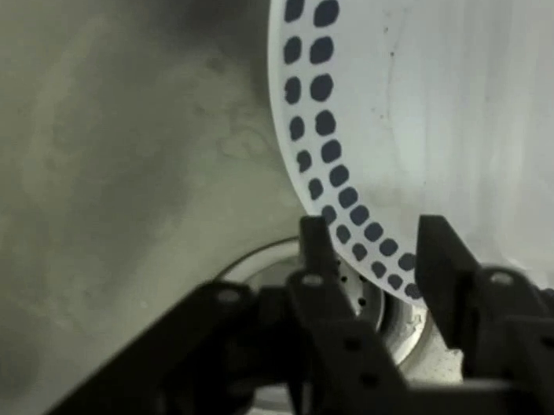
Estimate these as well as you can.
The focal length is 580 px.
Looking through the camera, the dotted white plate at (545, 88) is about two hundred six millimetres away.
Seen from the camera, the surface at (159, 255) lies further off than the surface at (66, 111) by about forty-five millimetres.
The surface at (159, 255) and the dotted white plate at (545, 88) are one hundred sixty millimetres apart.
